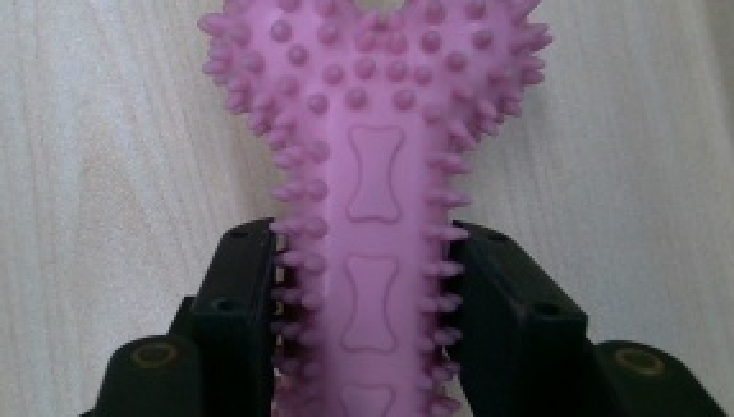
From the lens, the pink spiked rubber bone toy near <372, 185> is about 7.7 cm away.
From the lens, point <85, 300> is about 11.4 cm away.
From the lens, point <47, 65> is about 11.4 cm away.
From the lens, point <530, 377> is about 7.1 cm away.
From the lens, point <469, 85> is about 7.9 cm away.
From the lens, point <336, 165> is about 7.7 cm away.
